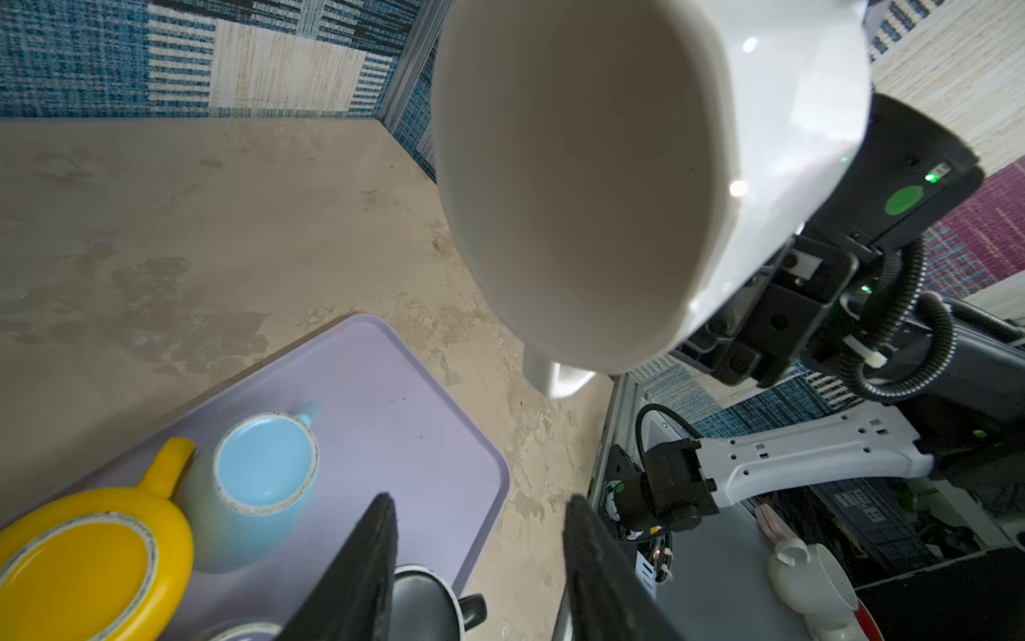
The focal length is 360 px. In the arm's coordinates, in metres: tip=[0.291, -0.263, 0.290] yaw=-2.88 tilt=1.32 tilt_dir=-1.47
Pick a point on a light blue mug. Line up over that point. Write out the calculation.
Light blue mug: pixel (260, 471)
Spot straight below the gripper: below the image
Gap right in the image ≈ -0.052 m
Gap up in the image ≈ 0.062 m
Image right, in the arm's axes = (cos(yaw), sin(yaw)) = (cos(-2.88), sin(-2.88)) = (-0.966, -0.259)
Image up, in the arm's axes = (-sin(yaw), cos(yaw)) = (0.259, -0.966)
Move = gap right * image right + gap up * image up = -0.052 * (-0.966, -0.259) + 0.062 * (0.259, -0.966) = (0.066, -0.046) m
Goal = tip + move = (0.291, -0.263) + (0.066, -0.046) = (0.357, -0.309) m
Distance to move = sqrt(0.066^2 + (-0.046)^2) = 0.080 m
Lined up before moving (within 0.02 m)? 0.080 >= 0.02, so no
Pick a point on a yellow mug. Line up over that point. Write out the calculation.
Yellow mug: pixel (83, 572)
Spot straight below the gripper: below the image
Gap right in the image ≈ -0.102 m
Gap up in the image ≈ 0.009 m
Image right, in the arm's axes = (cos(yaw), sin(yaw)) = (cos(-2.88), sin(-2.88)) = (-0.966, -0.259)
Image up, in the arm's axes = (-sin(yaw), cos(yaw)) = (0.259, -0.966)
Move = gap right * image right + gap up * image up = -0.102 * (-0.966, -0.259) + 0.009 * (0.259, -0.966) = (0.101, 0.018) m
Goal = tip + move = (0.291, -0.263) + (0.101, 0.018) = (0.392, -0.245) m
Distance to move = sqrt(0.101^2 + 0.018^2) = 0.103 m
Lined up before moving (within 0.02 m)? 0.103 >= 0.02, so no
